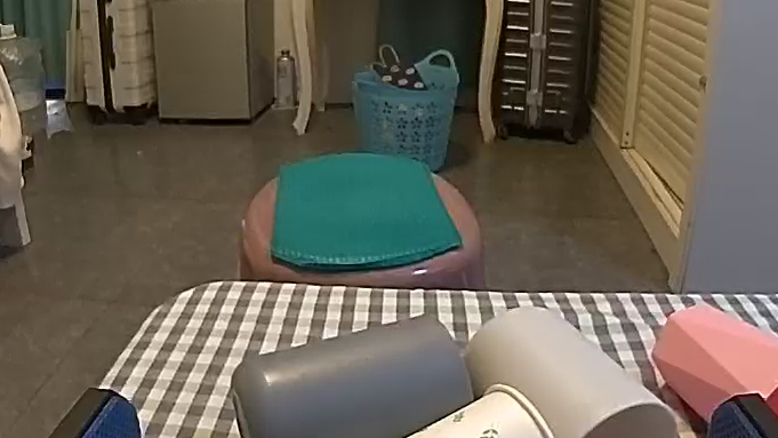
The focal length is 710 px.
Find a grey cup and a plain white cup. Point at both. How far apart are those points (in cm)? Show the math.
Grey cup: at (339, 417), depth ≈ 29.1 cm
Plain white cup: at (579, 412), depth ≈ 27.7 cm
Gap across the image ≈ 10.1 cm
Depth gap = 29.1 - 27.7 = 1.4 cm
Distance = sqrt(gap across the image^2 + depth gap^2) = sqrt(10.1^2 + 1.4^2) = 10.2 cm
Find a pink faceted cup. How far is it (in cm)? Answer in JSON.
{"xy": [739, 372], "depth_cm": 31.3}
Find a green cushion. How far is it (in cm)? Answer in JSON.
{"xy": [362, 223], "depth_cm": 71.1}
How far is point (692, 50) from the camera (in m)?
1.51
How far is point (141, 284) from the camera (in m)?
1.50
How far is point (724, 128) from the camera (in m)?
1.36
